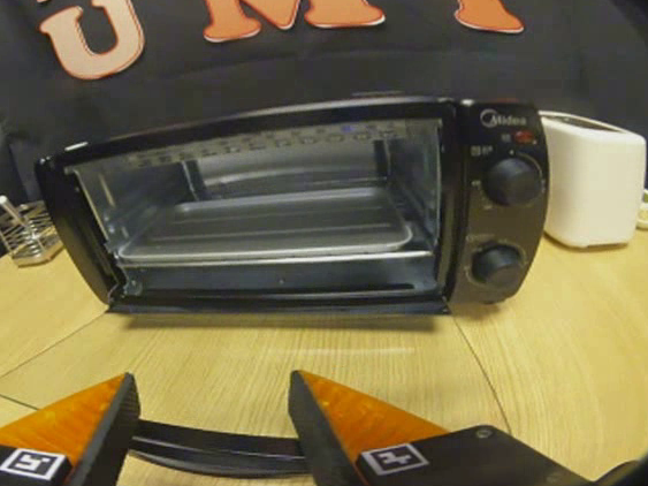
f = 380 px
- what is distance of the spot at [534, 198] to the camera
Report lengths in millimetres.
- 245 millimetres
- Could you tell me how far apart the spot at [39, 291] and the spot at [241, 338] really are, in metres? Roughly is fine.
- 0.36 metres
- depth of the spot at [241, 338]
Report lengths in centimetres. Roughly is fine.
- 33 centimetres
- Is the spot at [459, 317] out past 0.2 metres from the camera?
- yep
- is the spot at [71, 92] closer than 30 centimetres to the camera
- nope
